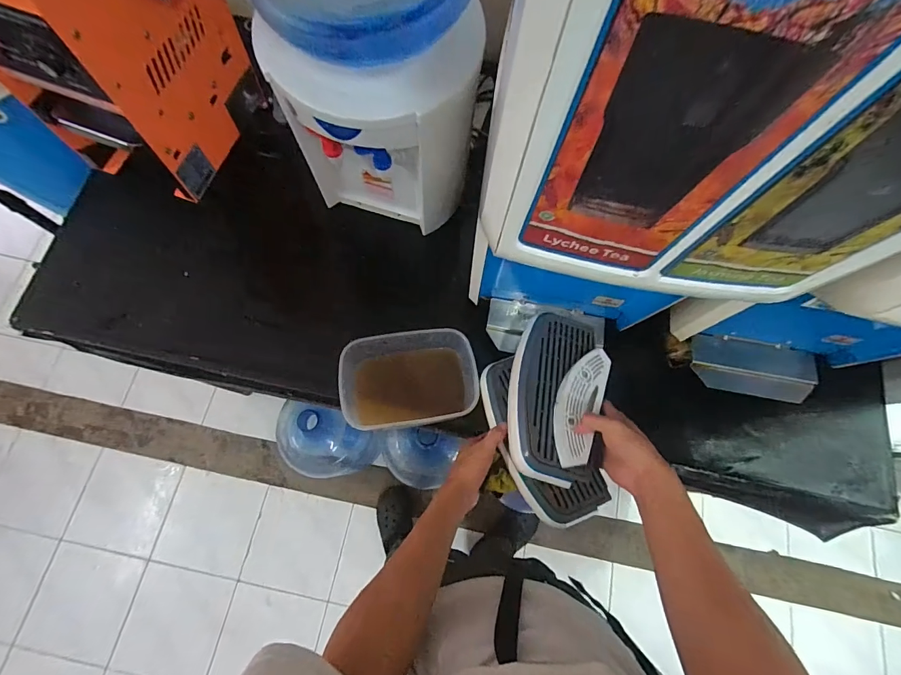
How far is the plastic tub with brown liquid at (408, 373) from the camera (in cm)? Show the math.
Opposite edges: (337, 379), (478, 379)
Real size ≈ 22.9 cm
Size in the image = 478 - 337 = 141 px
Focal length ≈ 400 px
Distance = focal length × real size / size in the image = 400 × 22.9 / 141 = 65.0 cm
